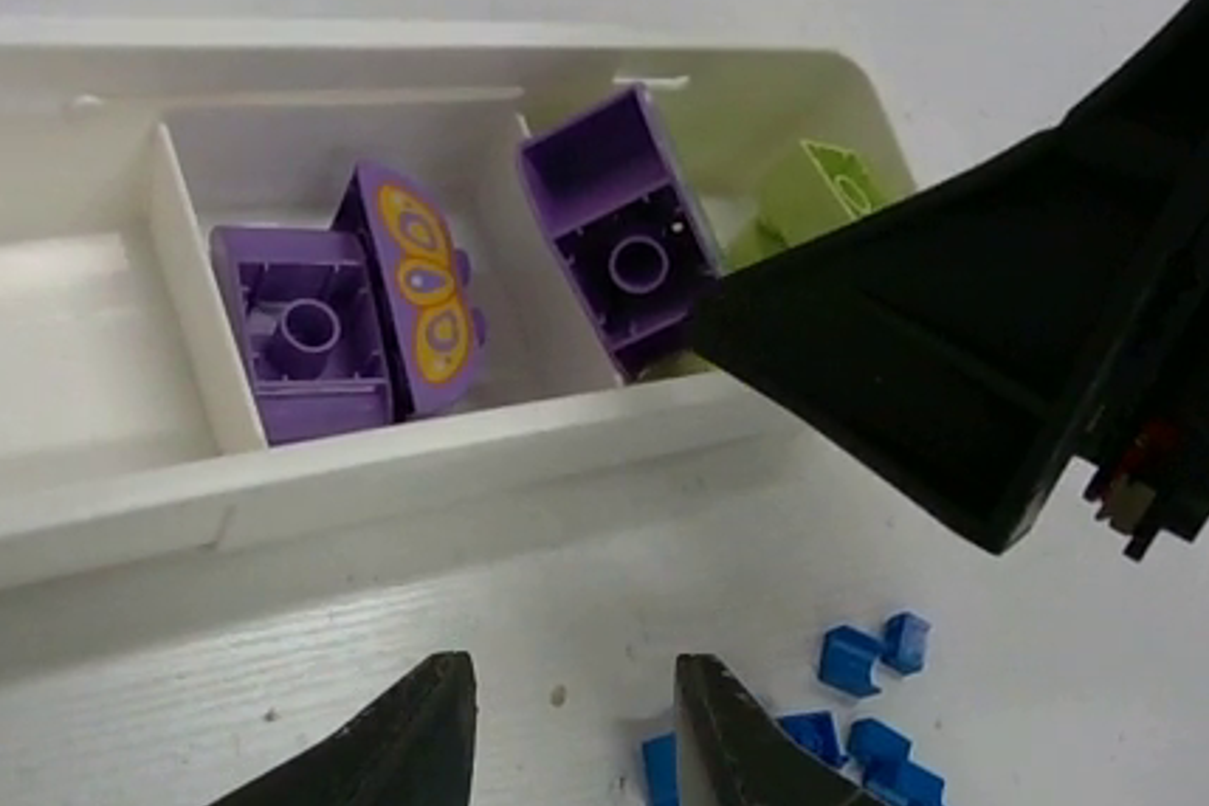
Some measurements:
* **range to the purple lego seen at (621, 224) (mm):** 243
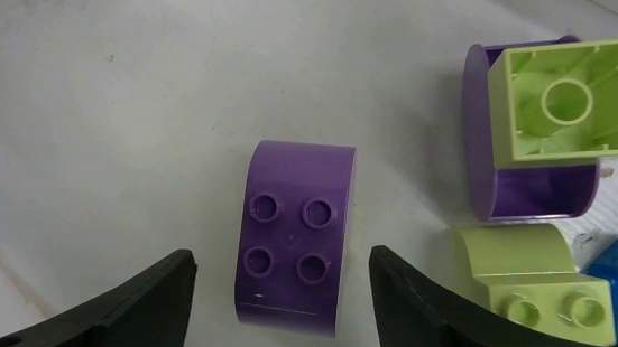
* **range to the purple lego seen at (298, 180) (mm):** 132
